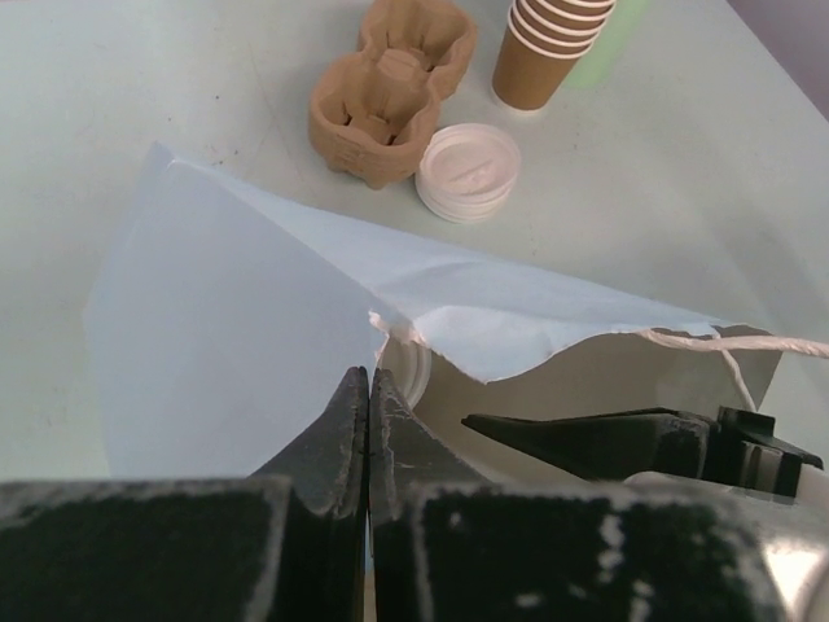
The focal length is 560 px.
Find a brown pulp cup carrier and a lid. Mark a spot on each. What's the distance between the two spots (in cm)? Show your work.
Brown pulp cup carrier: at (382, 90), depth ≈ 50.9 cm
Lid: at (470, 165), depth ≈ 52.2 cm
Difference in the image plane ≈ 10.6 cm
Depth difference = 52.2 - 50.9 = 1.3 cm
Distance = sqrt(difference in the image plane^2 + depth difference^2) = sqrt(10.6^2 + 1.3^2) = 10.7 cm
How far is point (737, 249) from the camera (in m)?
0.57
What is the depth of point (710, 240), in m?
0.57
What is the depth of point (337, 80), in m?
0.49
